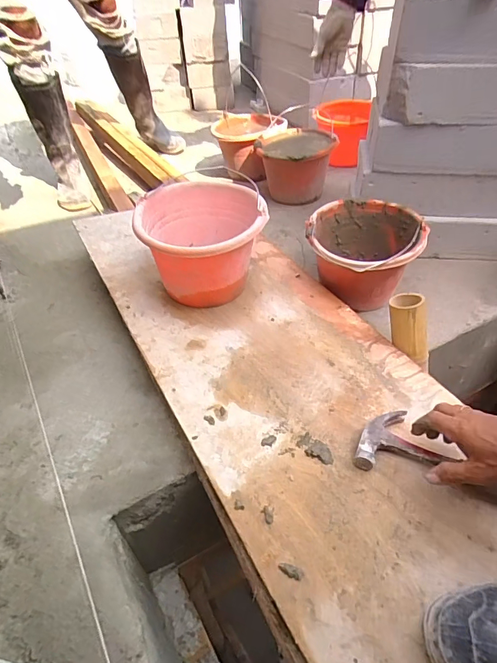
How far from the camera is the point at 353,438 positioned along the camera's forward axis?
1.848 feet

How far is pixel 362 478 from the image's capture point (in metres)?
0.523

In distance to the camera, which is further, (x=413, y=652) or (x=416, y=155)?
(x=416, y=155)

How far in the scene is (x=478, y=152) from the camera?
821 mm

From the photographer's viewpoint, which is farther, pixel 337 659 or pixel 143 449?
pixel 143 449

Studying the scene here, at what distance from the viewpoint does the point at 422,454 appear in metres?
0.532

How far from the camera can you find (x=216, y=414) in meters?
0.592

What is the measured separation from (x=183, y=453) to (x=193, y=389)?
10.4cm

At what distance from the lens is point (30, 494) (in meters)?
0.602

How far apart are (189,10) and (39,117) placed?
4.027 feet

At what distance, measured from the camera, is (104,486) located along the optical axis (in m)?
0.603

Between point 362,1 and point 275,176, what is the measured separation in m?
0.560

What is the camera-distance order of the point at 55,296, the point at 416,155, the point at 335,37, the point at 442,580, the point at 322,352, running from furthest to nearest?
1. the point at 335,37
2. the point at 55,296
3. the point at 416,155
4. the point at 322,352
5. the point at 442,580

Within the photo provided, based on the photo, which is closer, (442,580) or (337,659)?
(337,659)

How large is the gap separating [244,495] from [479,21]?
825 mm

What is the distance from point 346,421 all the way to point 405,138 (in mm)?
597

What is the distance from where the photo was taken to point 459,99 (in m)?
0.761

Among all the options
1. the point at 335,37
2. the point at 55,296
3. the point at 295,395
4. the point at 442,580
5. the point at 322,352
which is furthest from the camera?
the point at 335,37

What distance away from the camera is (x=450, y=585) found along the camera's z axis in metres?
0.437

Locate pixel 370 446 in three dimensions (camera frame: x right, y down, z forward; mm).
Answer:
(158, 149, 532)

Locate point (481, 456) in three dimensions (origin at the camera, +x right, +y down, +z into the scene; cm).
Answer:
(24.6, 13.2, 43.4)

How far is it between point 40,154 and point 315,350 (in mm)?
1693

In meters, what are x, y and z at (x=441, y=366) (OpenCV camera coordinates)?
(0.413, 0.074, 0.879)
